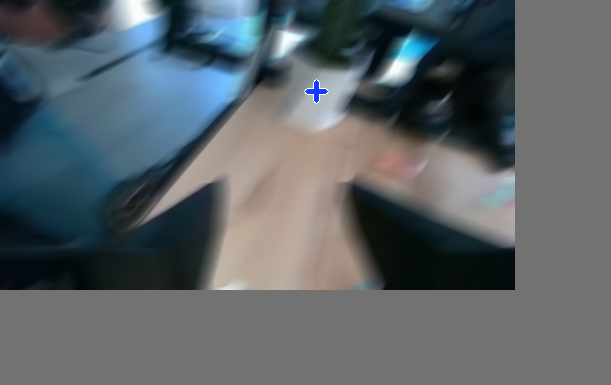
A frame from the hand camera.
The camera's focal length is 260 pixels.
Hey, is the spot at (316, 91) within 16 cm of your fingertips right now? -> no
